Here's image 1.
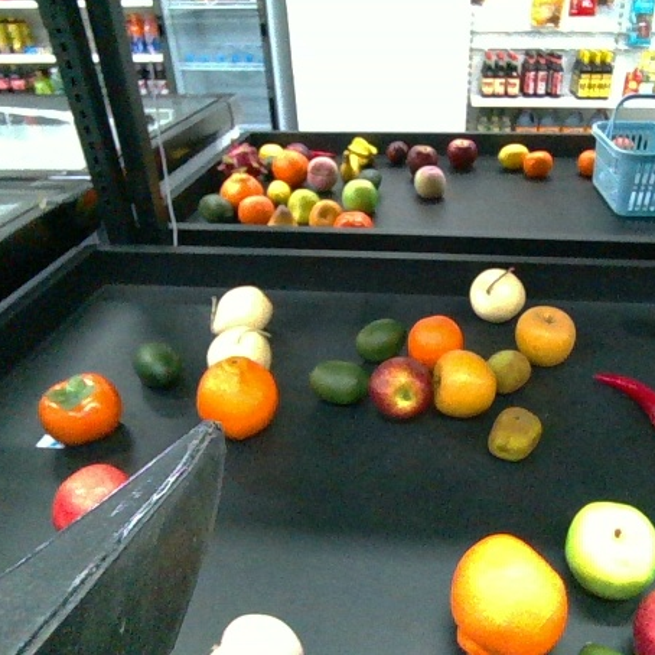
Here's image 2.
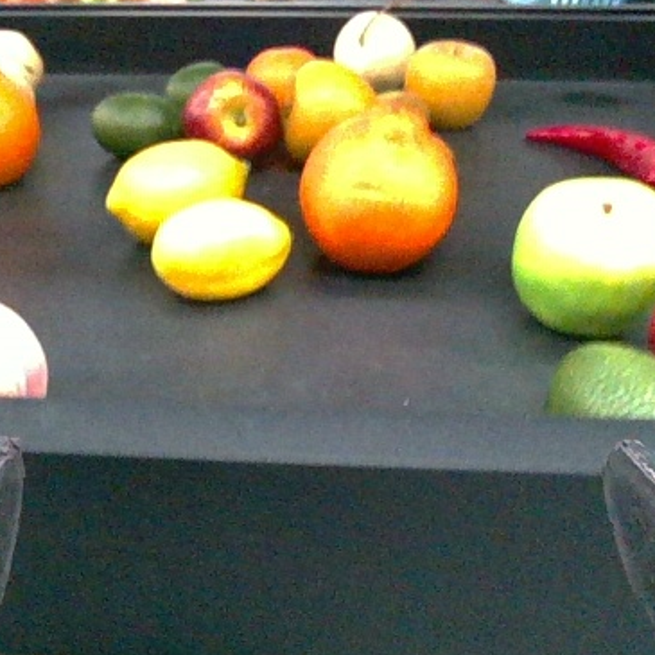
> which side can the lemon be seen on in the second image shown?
Left
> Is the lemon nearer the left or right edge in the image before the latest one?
Right
